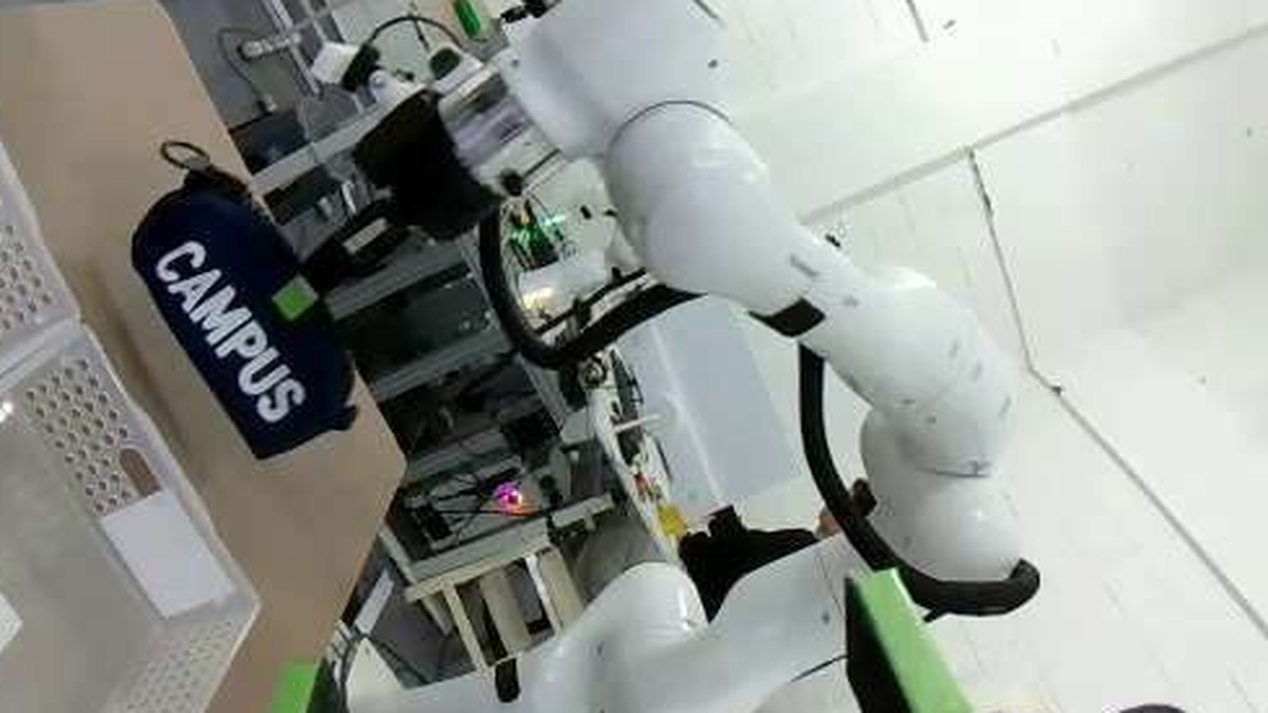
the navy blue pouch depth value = 24.8 in
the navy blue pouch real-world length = 8.1 in
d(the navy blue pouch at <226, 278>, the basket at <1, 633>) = 11.5 in
